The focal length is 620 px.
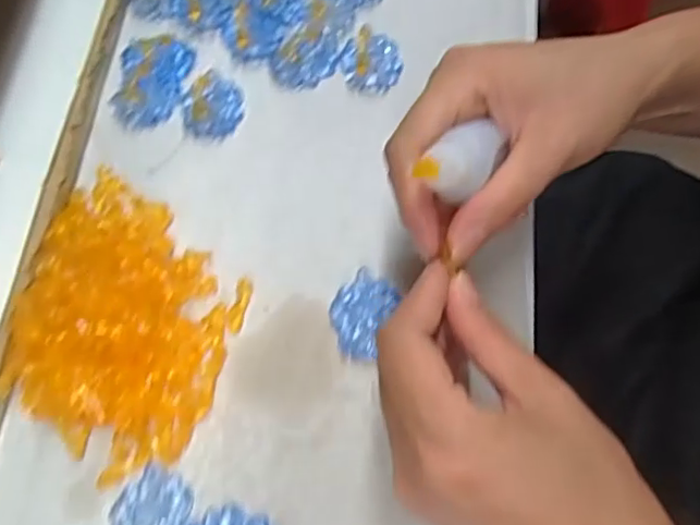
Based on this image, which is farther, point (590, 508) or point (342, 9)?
point (342, 9)

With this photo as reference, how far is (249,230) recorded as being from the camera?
0.956ft

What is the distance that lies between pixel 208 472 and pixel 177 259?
94 mm

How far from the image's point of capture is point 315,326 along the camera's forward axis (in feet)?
0.887

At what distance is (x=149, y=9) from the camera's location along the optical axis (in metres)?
0.341

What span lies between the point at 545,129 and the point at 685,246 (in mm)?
170

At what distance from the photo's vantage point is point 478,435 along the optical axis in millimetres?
176

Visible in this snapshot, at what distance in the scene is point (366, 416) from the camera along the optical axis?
0.842 ft

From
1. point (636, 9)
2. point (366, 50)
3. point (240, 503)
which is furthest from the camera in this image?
point (636, 9)

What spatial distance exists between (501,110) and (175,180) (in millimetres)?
158

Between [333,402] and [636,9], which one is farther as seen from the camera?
[636,9]

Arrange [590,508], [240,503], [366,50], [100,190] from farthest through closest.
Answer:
1. [366,50]
2. [100,190]
3. [240,503]
4. [590,508]

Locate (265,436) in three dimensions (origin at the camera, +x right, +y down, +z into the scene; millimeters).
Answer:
(-35, 71, 253)

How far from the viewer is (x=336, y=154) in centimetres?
30.9

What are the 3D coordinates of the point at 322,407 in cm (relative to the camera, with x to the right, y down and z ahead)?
(-1.1, 6.0, 25.7)

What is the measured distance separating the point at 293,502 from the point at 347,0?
25.5cm

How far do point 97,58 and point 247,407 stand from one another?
0.191m

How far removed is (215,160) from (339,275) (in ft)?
0.285

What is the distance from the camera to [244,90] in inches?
12.59

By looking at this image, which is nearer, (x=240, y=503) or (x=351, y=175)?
(x=240, y=503)

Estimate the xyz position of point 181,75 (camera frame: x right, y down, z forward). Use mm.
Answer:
(-88, -98, 324)

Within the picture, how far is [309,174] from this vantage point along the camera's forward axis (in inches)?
12.01

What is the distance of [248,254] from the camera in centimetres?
28.6
